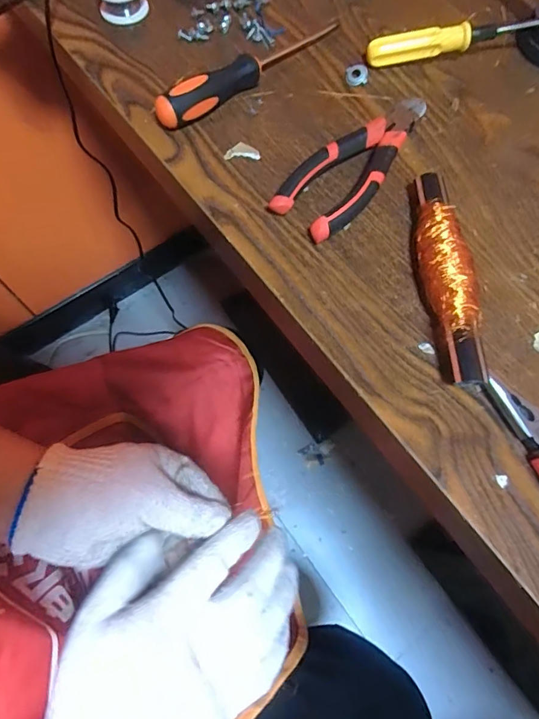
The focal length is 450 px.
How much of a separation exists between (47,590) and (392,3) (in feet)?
1.854

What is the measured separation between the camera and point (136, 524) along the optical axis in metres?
0.298

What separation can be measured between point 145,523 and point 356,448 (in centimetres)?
74.2

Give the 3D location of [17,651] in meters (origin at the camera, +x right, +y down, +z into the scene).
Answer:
(-0.147, 0.171, 0.270)

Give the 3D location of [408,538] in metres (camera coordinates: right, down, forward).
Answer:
(0.282, 0.362, 0.946)

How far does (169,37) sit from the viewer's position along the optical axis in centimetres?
38.3

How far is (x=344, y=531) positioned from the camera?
0.949 m

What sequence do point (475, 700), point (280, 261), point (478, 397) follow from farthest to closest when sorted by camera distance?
point (475, 700)
point (280, 261)
point (478, 397)

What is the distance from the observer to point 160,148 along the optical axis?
0.349 meters

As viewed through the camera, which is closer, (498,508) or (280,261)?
(498,508)

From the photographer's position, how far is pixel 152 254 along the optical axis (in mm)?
1070

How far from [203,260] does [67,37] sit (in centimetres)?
74.6

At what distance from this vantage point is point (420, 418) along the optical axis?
27.8 cm

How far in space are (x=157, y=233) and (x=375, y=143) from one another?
2.559 ft

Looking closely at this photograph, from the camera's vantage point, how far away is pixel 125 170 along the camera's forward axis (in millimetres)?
802

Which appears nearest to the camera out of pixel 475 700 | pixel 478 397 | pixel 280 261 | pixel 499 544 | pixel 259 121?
pixel 499 544

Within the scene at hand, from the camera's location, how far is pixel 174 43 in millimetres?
381

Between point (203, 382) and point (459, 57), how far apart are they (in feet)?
1.334

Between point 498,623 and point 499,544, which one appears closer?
point 499,544

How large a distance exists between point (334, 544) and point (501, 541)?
735 mm

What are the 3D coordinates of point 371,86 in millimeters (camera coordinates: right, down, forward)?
(85, -227, 370)

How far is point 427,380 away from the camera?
28.7 centimetres

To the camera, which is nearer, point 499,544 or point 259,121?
point 499,544
